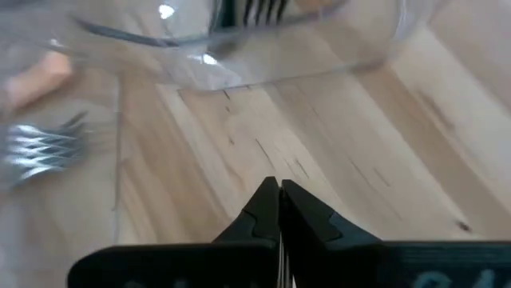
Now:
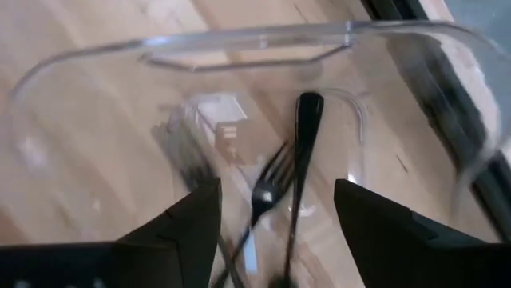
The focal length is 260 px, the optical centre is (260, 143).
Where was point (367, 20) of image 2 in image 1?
out of view
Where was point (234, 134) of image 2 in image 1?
out of view
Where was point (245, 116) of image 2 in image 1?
out of view
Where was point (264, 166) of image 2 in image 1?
out of view
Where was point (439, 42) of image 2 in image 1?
out of view
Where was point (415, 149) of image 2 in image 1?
out of view
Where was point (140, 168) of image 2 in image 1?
out of view
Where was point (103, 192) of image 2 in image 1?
out of view
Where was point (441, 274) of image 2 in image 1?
on the gripper
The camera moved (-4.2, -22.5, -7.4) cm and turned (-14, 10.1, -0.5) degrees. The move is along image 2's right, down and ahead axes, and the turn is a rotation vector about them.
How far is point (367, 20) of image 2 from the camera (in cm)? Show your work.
Match in image 1: out of view, so can't triangulate
Estimated depth ≈ 16.9 cm
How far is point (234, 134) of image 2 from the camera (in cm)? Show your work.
Match in image 1: out of view, so can't triangulate
Estimated depth ≈ 18.8 cm
